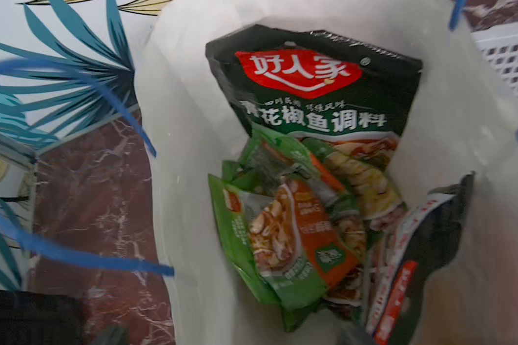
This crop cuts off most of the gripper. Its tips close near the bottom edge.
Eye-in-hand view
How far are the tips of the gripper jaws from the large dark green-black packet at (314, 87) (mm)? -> 234mm.
